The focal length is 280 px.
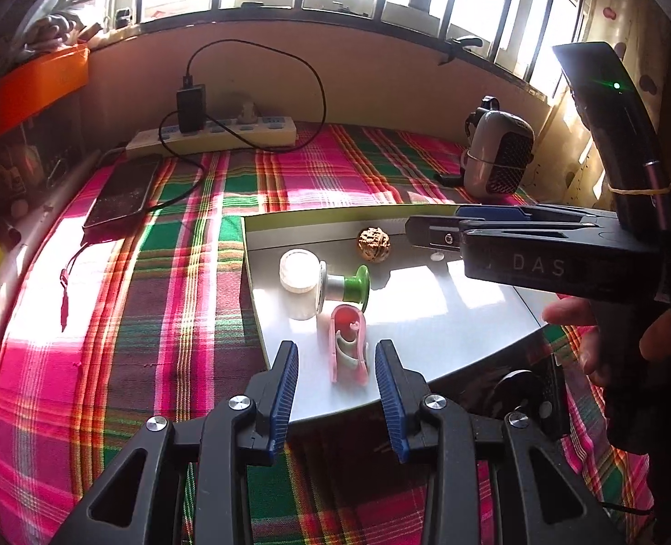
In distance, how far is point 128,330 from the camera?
15.4 cm

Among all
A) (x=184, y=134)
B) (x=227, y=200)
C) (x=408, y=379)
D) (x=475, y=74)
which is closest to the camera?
(x=408, y=379)

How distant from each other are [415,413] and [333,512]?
0.296ft

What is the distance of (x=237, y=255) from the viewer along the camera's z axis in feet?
0.700

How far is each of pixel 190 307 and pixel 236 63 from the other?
41.1 centimetres

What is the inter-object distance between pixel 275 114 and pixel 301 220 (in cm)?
34.1

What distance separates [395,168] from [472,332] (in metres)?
0.264

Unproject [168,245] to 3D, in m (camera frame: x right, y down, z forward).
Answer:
(-0.142, -0.023, 0.210)

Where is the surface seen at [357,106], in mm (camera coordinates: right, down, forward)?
(40, -312, 462)

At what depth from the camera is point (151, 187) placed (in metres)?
0.253

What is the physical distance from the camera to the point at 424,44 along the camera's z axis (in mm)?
378

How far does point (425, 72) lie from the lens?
424mm

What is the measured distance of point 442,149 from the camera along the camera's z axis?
48.9 cm

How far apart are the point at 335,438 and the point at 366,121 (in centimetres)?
52.8

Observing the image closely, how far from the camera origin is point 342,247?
236mm

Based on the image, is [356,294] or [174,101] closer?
[356,294]

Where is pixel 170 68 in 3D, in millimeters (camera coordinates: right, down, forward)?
(-272, -339, 314)

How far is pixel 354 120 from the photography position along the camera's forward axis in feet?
1.590

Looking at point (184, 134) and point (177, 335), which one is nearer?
point (177, 335)

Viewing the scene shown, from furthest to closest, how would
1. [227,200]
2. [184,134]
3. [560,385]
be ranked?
[184,134], [227,200], [560,385]

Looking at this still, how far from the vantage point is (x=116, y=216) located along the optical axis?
0.680 feet

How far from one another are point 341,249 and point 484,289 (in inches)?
5.29

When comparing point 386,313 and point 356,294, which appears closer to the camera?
point 356,294
